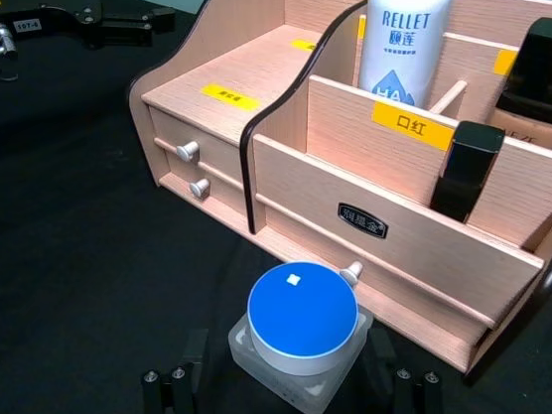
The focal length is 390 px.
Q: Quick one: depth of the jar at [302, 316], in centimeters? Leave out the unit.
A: 18.6
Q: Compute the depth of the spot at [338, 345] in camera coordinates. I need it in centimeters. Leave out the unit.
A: 17.5
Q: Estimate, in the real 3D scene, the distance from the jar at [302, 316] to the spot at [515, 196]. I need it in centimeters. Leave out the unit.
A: 13.0
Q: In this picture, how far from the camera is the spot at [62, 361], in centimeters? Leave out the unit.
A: 22.8
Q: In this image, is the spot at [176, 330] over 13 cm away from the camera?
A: Yep.
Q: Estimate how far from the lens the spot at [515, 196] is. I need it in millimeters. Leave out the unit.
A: 208
